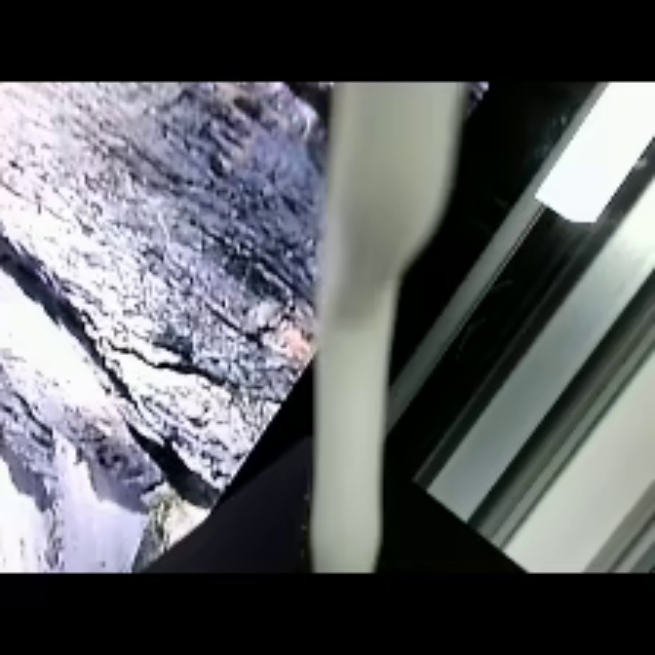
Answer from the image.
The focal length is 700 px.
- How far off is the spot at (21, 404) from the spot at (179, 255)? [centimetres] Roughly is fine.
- 11 cm
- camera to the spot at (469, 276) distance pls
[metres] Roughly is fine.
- 0.34 m
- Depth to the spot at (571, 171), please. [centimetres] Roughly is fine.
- 33 cm
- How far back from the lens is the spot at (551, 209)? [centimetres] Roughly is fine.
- 33 cm
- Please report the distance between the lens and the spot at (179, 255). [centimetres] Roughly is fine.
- 34 cm
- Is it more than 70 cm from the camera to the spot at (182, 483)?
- No
